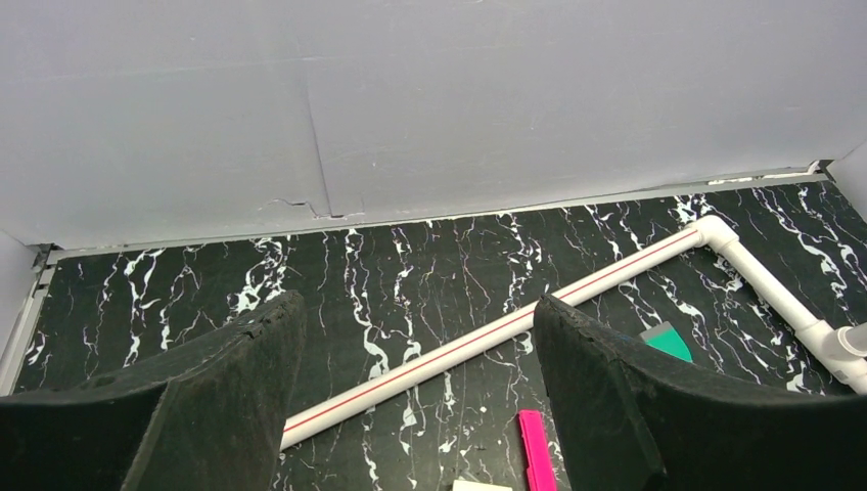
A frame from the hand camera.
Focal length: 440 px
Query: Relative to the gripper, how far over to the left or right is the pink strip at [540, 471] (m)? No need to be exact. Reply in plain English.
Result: 0.11 m to the right.
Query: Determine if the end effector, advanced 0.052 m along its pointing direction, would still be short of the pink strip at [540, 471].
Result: no
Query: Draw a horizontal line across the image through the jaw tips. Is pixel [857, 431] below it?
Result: Yes.
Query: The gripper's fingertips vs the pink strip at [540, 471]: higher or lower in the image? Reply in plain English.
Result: The gripper's fingertips are higher in the image.
